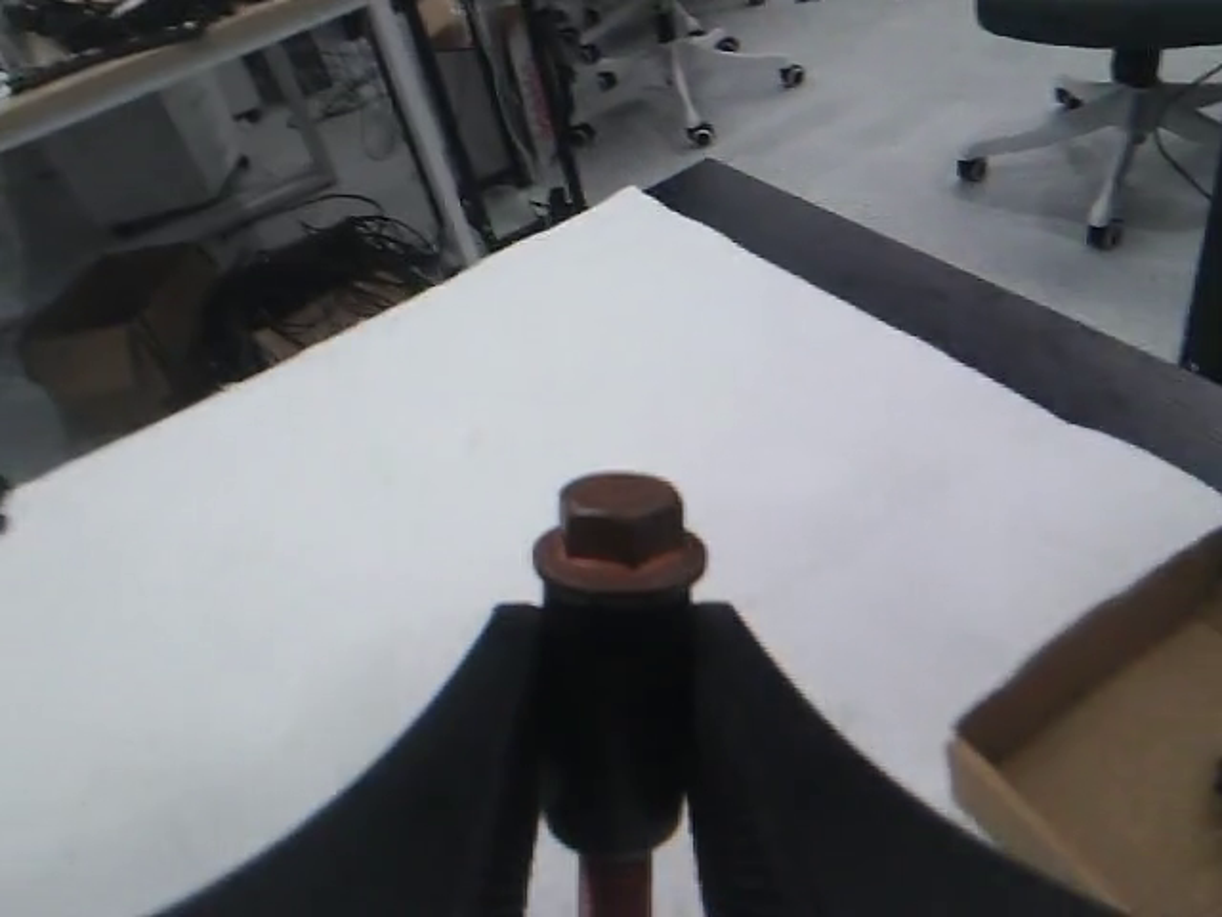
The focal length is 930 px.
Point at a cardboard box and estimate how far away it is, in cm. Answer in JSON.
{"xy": [111, 344], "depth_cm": 175.1}
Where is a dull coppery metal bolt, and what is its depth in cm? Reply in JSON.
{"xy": [621, 543], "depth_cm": 10.4}
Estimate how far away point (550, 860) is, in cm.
35.5
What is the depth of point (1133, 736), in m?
0.338
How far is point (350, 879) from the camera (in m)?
0.063
